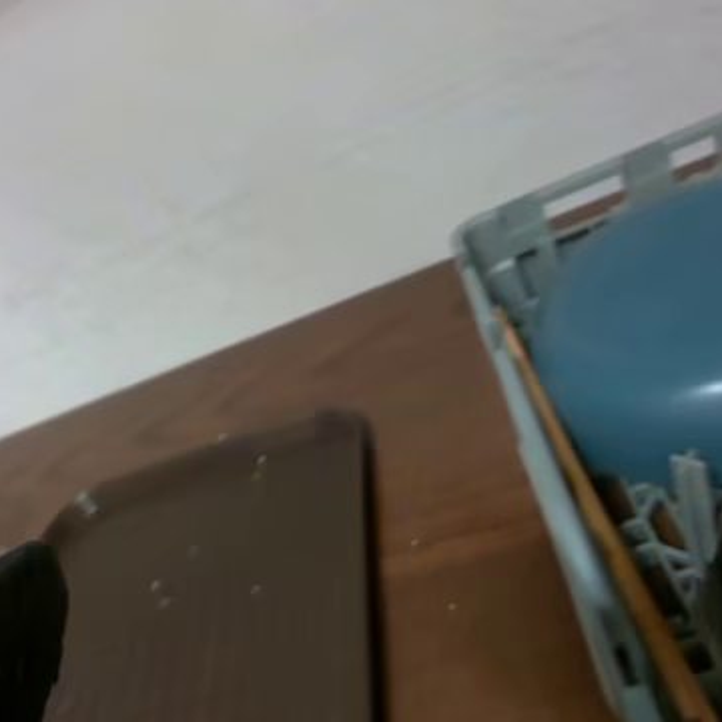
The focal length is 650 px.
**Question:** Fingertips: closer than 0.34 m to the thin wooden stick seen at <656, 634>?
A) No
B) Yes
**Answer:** B)

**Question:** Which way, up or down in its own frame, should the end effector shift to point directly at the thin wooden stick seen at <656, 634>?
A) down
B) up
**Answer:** A)

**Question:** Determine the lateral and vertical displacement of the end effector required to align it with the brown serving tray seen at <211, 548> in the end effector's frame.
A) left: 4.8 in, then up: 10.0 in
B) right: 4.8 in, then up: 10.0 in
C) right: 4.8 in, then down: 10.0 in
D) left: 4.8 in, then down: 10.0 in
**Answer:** D)

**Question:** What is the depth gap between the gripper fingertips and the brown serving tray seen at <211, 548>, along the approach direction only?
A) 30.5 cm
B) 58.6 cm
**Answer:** A)

